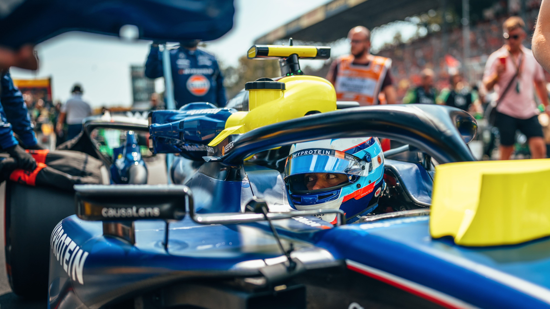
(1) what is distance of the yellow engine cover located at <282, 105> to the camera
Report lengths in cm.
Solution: Close to 198.6 cm.
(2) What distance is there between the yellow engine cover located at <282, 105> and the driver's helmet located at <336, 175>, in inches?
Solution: 12.1 in or so.
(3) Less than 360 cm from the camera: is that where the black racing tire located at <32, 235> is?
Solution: yes
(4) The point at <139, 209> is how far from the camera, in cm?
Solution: Roughly 145.4 cm from the viewpoint.
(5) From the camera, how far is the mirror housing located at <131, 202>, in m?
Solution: That's 1.461 m.
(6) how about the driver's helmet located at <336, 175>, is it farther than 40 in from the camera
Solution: yes
